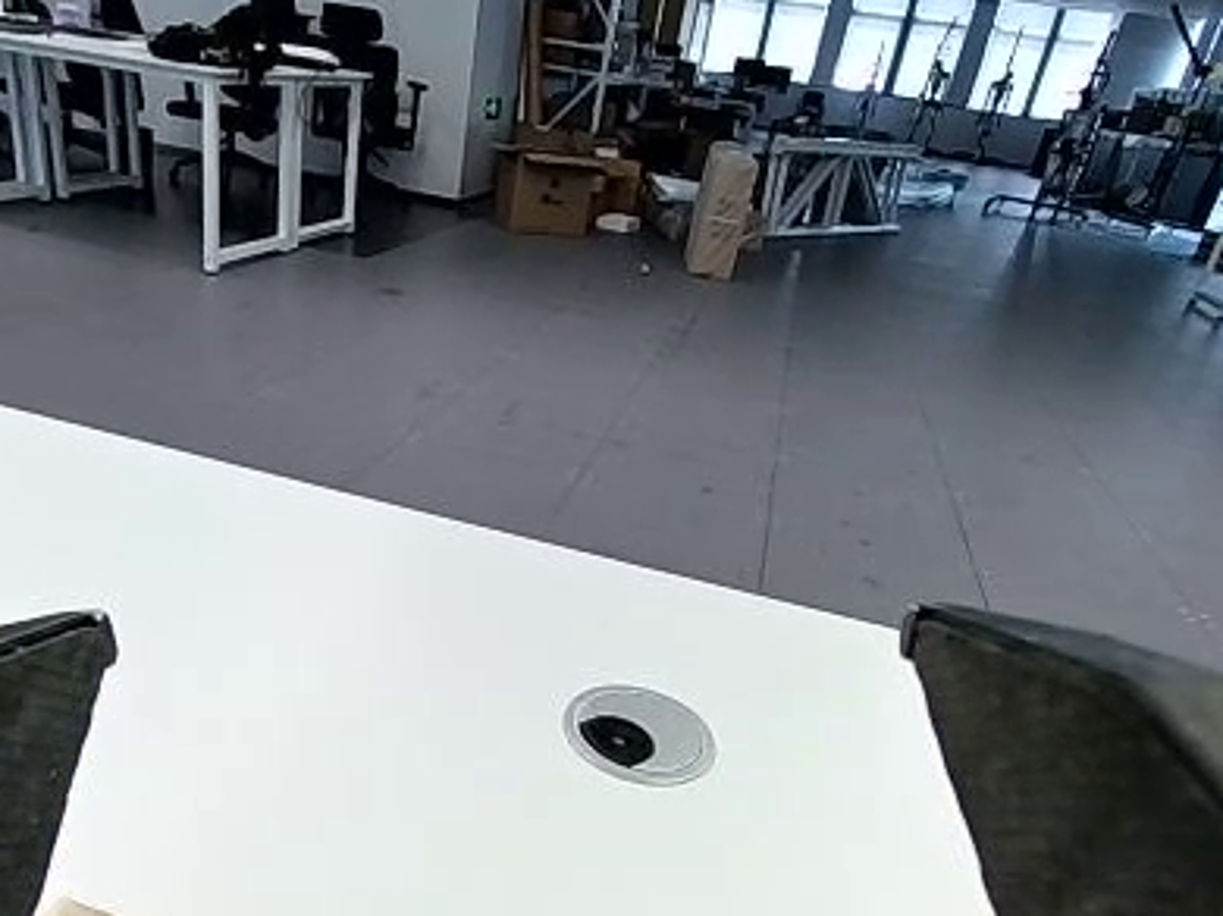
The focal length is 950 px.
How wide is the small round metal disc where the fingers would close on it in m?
0.057

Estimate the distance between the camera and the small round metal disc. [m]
0.361

